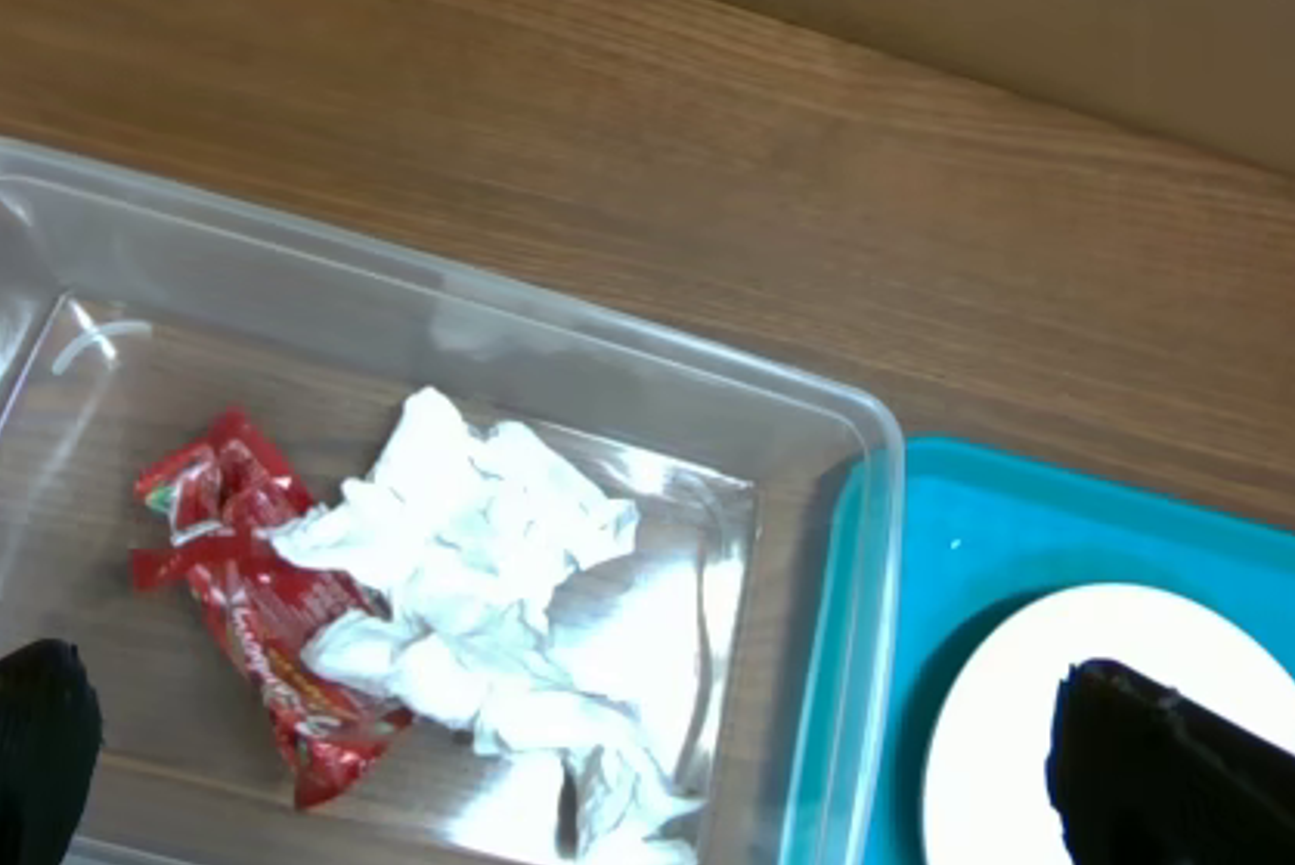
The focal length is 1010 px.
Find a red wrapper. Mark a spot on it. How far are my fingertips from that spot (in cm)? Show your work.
Where the fingertips would meet: pixel (566, 698), depth ≈ 9.5 cm
Red wrapper: pixel (252, 603), depth ≈ 33.4 cm
Ahead = object depth - fingertip depth = 33.4 - 9.5 = 23.9 cm
Right of the fingertips ≈ -10.7 cm
Down from the fingertips ≈ 5.3 cm
Distance = sqrt(ahead^2 + right^2 + down^2) = sqrt(23.9^2 + (-10.7)^2 + 5.3^2) = 26.7 cm
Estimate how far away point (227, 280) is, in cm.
35.3
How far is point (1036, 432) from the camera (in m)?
0.45
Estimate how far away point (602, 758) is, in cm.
34.6
